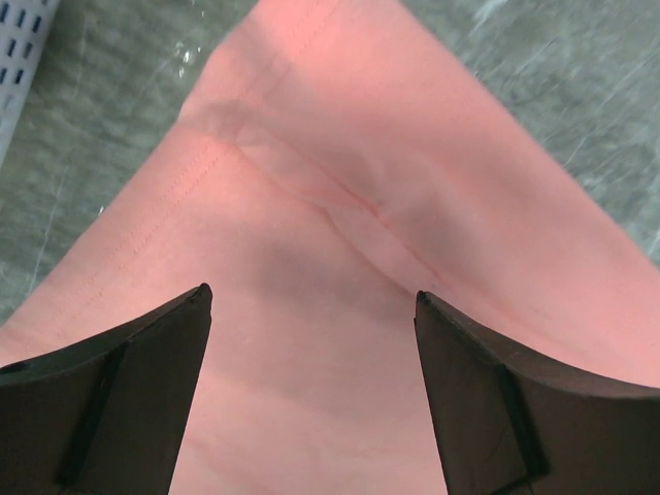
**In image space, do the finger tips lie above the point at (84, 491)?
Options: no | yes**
yes

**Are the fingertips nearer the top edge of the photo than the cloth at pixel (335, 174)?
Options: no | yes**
no

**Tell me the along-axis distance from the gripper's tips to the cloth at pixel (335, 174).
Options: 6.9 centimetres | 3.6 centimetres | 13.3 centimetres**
6.9 centimetres

